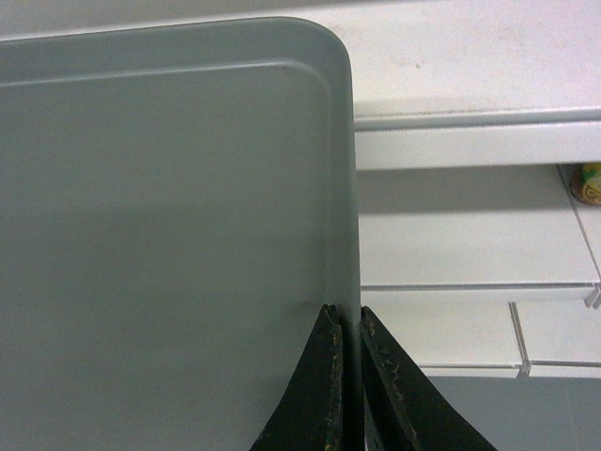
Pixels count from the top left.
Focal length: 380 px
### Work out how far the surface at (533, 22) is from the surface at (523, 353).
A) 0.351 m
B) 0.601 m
B)

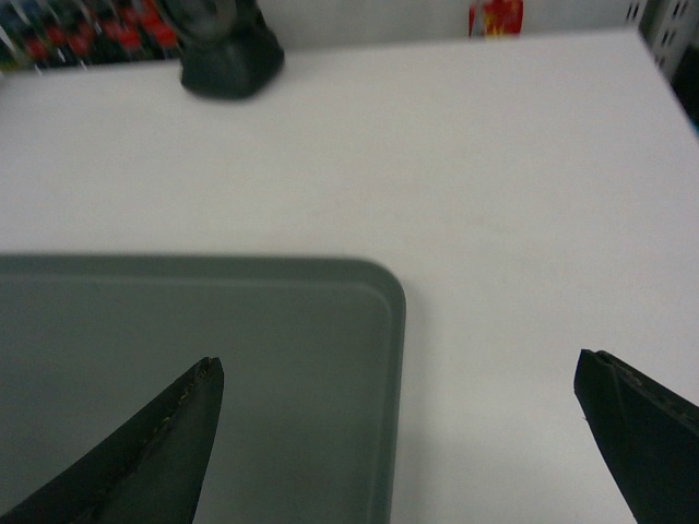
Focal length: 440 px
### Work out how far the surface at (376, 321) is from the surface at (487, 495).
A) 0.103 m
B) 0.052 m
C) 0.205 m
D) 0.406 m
A)

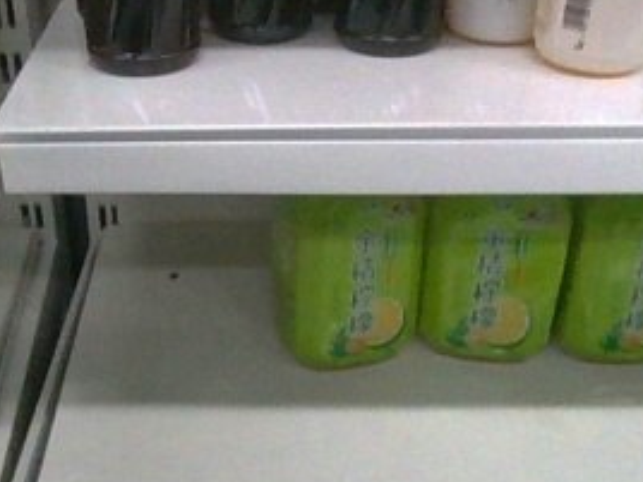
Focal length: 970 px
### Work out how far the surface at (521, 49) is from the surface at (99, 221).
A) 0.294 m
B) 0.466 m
B)

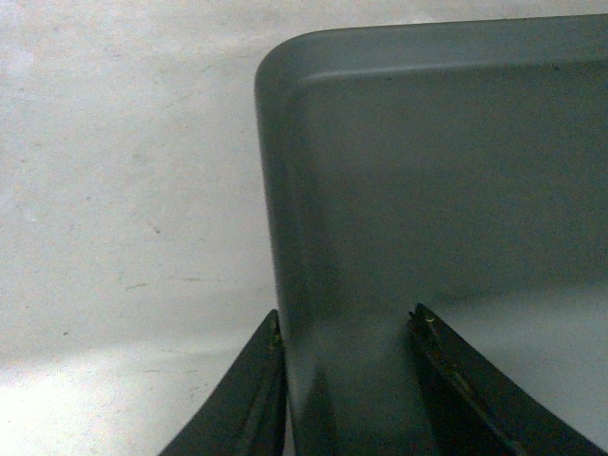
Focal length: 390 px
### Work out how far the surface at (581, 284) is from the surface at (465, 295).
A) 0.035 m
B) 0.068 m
A)

